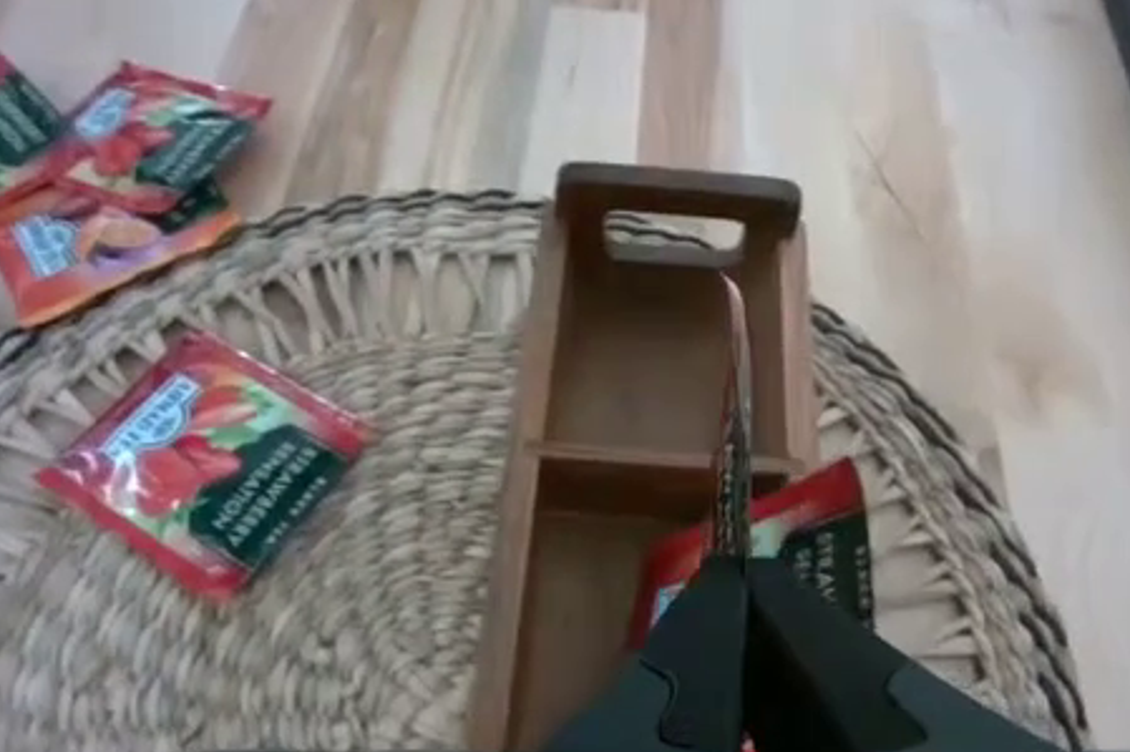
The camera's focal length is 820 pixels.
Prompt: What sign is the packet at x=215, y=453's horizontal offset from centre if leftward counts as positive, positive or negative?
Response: positive

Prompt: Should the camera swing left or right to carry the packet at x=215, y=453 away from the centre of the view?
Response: right

